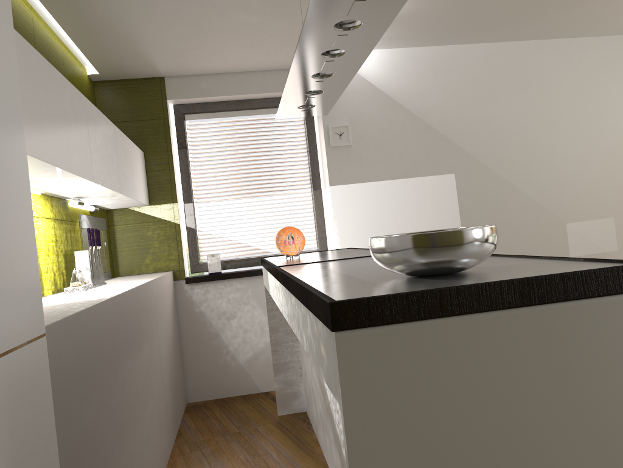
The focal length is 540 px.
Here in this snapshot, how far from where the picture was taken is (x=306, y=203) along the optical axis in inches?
187

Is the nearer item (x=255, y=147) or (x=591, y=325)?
(x=591, y=325)

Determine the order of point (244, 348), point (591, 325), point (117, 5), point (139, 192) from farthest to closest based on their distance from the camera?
point (244, 348), point (139, 192), point (117, 5), point (591, 325)

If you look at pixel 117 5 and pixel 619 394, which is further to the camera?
pixel 117 5

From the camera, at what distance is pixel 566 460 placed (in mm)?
1022

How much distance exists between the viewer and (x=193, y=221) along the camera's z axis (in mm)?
4585

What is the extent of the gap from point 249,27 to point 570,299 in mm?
3093

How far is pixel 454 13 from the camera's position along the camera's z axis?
155 inches

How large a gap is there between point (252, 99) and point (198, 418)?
264 cm

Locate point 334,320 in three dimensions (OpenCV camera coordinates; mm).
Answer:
(42, 154, 963)

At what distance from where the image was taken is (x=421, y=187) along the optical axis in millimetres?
4587

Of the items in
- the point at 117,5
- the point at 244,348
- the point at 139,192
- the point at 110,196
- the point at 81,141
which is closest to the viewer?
the point at 81,141

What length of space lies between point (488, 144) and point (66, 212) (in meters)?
3.39

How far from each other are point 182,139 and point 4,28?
3.20m

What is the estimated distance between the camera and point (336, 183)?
14.7 feet

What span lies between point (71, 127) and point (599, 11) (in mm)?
3980

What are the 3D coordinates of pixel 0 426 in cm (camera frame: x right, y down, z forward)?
(-67, 41, 116)

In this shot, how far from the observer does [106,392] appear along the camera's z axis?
2.03 metres

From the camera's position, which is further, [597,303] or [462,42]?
[462,42]

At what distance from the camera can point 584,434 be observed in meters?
1.03

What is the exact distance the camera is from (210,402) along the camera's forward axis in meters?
4.35

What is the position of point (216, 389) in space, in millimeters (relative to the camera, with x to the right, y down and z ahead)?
(-783, 1279, 4438)

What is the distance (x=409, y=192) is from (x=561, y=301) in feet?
11.8
